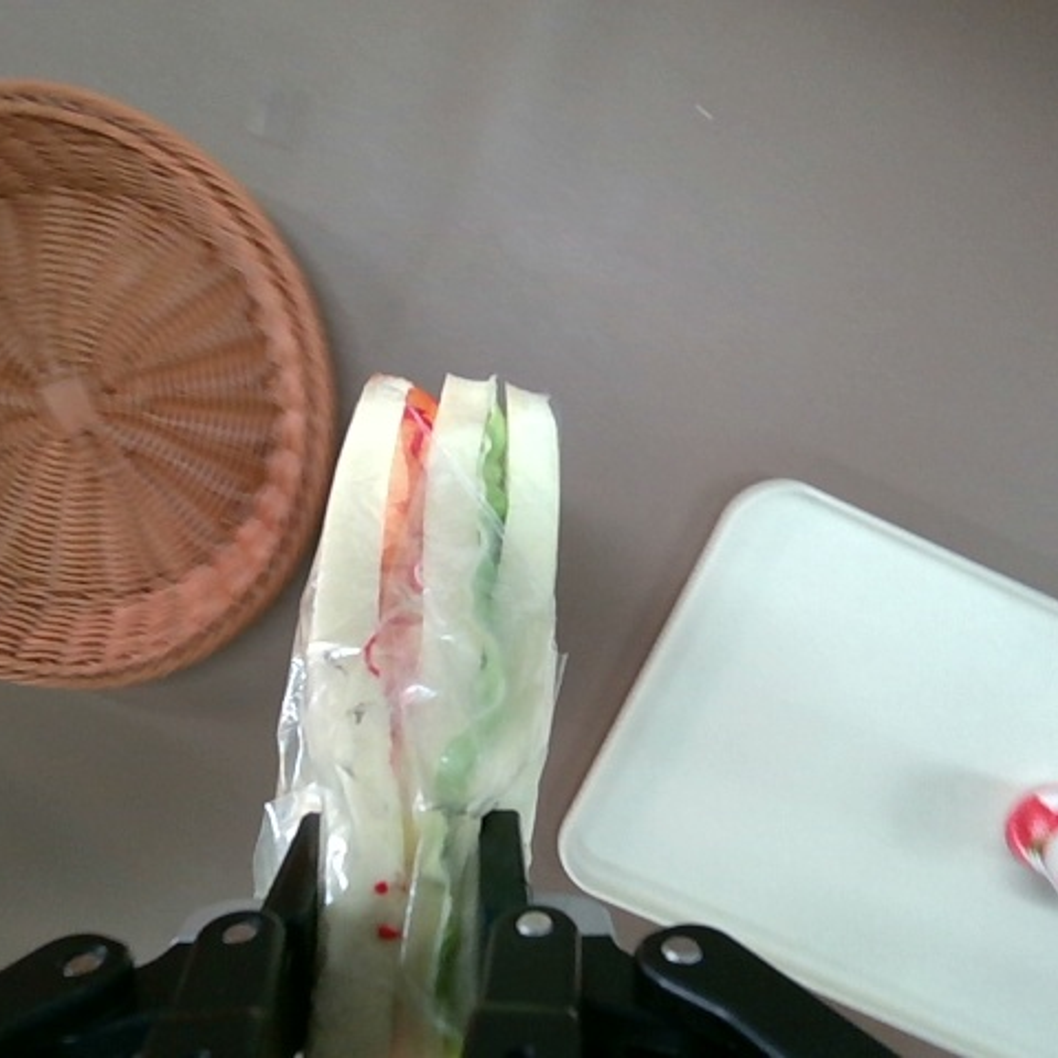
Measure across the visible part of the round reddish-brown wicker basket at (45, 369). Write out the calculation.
True size ≈ 28.8 cm
Edges: (13, 83), (78, 684)
Apparent size = √((78 - 13)² + (684 - 83)²) = 605 px
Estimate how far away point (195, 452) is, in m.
0.463
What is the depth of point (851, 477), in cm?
45.7
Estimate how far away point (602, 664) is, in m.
0.486
